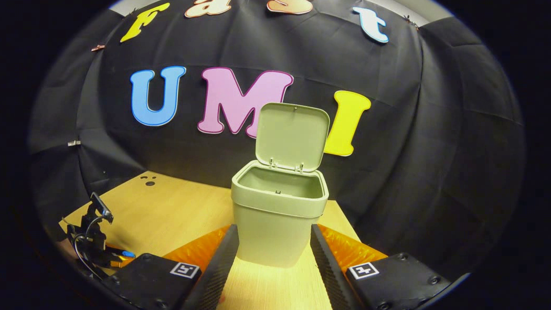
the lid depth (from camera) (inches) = 18
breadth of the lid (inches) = 8
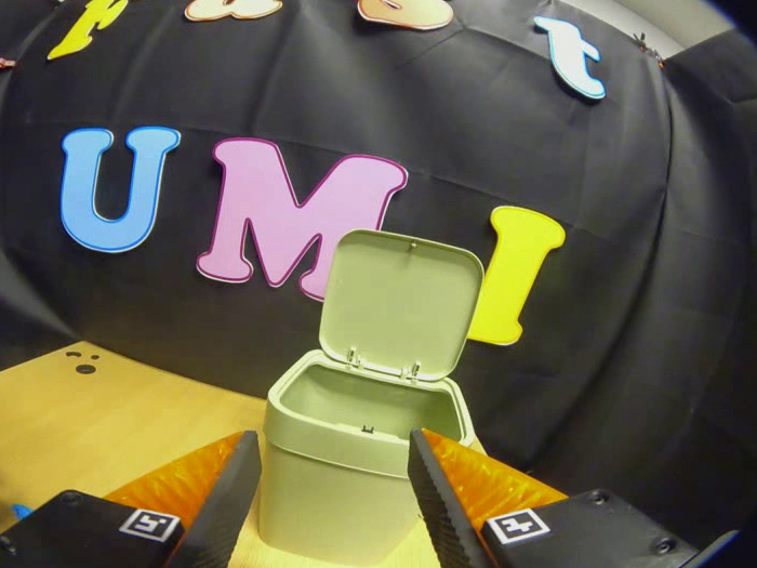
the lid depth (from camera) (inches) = 17
